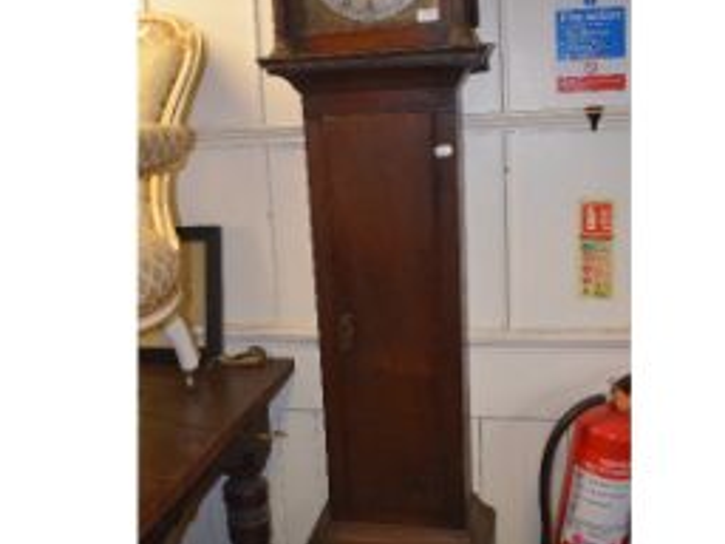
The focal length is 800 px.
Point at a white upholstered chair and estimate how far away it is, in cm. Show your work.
Position in the image: (162, 168)
Endpoints: (165, 15), (179, 364)
Span in the image = sqrt((179 - 165)^2 + (364 - 15)^2) = 349 px
True span ≈ 76.3 cm
Depth = focal length * true span / span in the image = 800 * 76.3 / 349 = 174.9 cm
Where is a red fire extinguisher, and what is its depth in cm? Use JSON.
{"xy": [590, 497], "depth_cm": 174.5}
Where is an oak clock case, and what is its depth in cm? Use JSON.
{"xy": [386, 225], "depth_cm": 158.5}
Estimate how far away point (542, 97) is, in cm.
175.7
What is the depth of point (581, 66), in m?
1.722
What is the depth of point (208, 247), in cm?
195.4
